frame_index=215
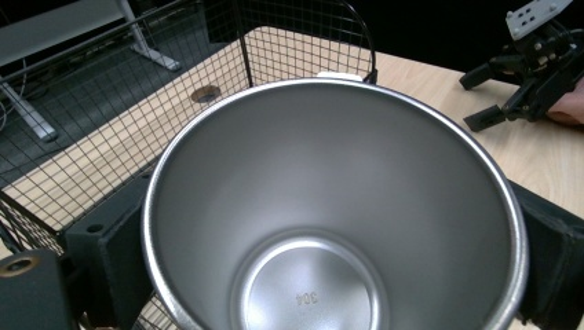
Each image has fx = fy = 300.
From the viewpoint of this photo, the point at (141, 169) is 38.1 centimetres away.
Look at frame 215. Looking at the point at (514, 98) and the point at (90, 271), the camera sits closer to the point at (90, 271).
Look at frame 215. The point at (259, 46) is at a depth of 60.8 centimetres.
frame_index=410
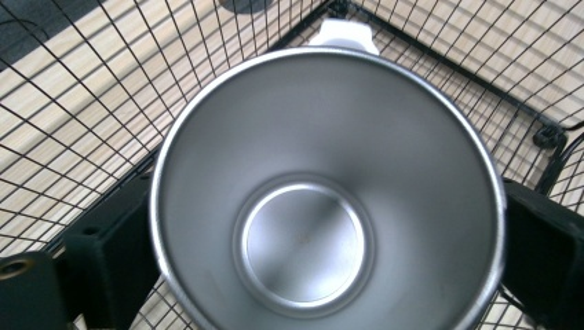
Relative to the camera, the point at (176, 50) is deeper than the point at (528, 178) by 3.7 centimetres.
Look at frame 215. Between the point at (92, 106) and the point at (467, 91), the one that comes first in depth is the point at (467, 91).
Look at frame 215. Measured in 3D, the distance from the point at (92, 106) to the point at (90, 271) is 189.0 centimetres.
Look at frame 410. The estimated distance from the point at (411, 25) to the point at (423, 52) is 3.2 centimetres.
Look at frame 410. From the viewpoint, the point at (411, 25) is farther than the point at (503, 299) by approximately 8.0 centimetres.
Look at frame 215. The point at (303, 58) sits 55.9 centimetres from the camera.
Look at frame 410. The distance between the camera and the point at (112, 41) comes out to 23.5 centimetres.
